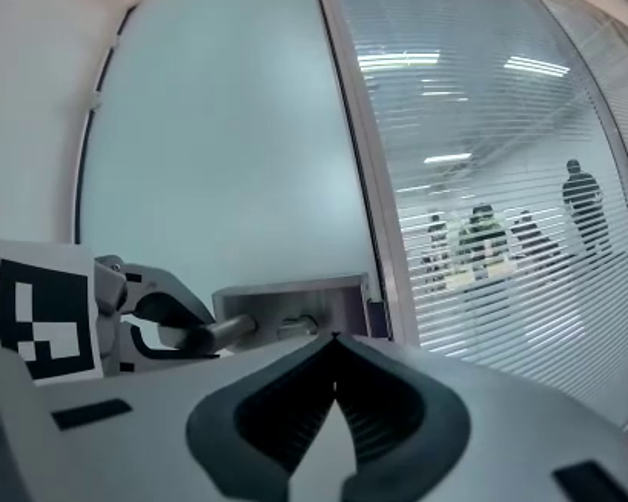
1. Depth to point (143, 135), please. I need it in millimetres.
about 482 millimetres
2. Point (509, 358) closer than point (192, 329)?
no
3. Could you tell me how far apart point (143, 135) and point (192, 329) really are? I need it in millimetres.
about 562 millimetres
4. Distance from point (530, 91) to point (509, 358)? I need it in millimetres.
about 797 millimetres
5. Is point (510, 48) nearer than 260 millimetres to the camera or not?
no
